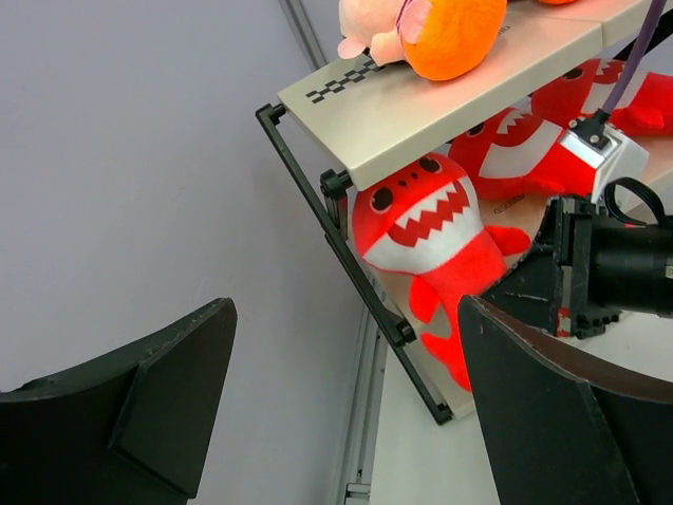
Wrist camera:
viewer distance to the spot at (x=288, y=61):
0.728 metres.
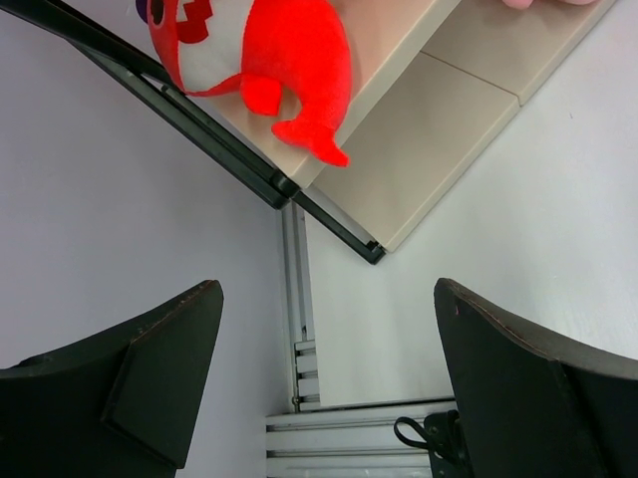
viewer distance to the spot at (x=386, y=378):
0.448 metres.
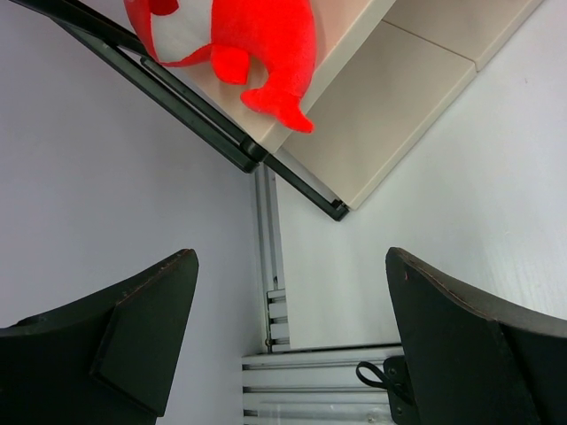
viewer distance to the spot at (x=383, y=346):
0.416 metres.
